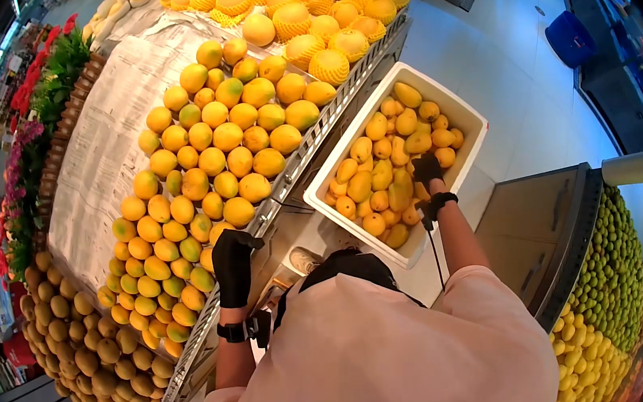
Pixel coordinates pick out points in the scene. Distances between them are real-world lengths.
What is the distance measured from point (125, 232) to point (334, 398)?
2.144 feet

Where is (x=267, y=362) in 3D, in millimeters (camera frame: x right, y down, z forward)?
(-86, 255, 329)

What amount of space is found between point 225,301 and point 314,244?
114.9cm

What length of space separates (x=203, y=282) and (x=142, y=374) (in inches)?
21.17

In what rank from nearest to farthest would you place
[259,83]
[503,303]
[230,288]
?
[503,303]
[230,288]
[259,83]

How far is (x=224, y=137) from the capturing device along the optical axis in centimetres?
52.8

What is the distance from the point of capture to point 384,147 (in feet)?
2.612

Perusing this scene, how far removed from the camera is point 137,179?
0.514m

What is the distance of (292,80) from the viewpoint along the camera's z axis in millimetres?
538

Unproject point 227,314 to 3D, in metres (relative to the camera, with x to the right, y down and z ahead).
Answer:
(-0.164, 0.195, 0.378)

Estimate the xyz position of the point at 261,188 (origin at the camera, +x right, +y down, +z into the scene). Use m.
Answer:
(-0.134, -0.030, 0.546)

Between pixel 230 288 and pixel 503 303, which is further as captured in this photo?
pixel 230 288

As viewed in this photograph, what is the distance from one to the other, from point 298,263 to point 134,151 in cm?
112.0

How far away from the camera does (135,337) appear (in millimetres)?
569

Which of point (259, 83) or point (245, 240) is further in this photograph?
point (259, 83)

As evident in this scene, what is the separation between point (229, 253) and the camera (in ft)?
1.299

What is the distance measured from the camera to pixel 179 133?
20.14 inches

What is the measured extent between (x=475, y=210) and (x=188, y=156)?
1797 mm

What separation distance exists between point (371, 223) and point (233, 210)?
16.19 inches

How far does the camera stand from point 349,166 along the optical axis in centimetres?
75.1

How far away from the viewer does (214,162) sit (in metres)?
0.523

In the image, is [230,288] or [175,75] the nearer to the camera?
[230,288]

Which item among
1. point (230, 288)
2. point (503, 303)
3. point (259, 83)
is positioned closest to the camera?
point (503, 303)
